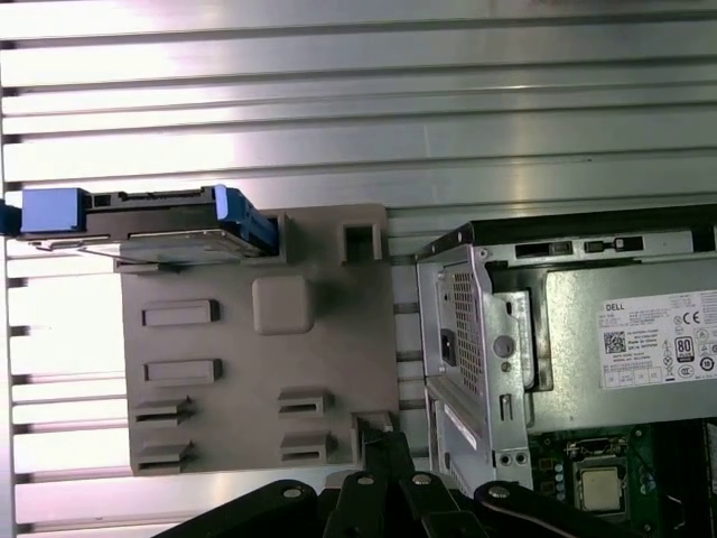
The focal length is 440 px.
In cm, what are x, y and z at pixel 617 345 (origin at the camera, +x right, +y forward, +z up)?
(12.3, 21.0, -3.4)

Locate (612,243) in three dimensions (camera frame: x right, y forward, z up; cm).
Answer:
(11.6, 20.1, 1.4)

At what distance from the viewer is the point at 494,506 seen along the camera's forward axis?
10.1 centimetres

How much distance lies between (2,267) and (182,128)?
185 mm

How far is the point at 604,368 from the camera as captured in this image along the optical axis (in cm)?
20.9

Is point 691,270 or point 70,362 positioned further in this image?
point 70,362

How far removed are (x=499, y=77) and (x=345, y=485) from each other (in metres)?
0.36

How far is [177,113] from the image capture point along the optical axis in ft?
1.20

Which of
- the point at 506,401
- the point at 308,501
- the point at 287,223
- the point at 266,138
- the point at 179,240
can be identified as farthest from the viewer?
the point at 266,138

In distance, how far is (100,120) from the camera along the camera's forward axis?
36.4 centimetres

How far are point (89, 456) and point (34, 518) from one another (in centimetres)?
6.4

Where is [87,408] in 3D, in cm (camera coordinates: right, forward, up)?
(-22.0, 35.6, -10.9)

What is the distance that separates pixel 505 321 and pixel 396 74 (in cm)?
26.0

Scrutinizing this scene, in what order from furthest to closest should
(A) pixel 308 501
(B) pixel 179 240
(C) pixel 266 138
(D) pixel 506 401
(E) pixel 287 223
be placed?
(C) pixel 266 138, (E) pixel 287 223, (B) pixel 179 240, (D) pixel 506 401, (A) pixel 308 501

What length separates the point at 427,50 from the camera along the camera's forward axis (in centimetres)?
37.2

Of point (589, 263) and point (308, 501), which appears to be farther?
point (589, 263)

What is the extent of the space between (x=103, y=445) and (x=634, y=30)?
564 millimetres

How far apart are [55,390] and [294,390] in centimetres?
19.5

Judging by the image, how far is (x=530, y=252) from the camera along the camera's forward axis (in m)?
0.20

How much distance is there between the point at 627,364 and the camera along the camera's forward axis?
0.688 ft

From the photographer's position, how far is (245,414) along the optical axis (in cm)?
35.2

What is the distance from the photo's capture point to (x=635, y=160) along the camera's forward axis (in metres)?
0.37

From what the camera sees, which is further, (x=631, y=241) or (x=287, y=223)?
(x=287, y=223)
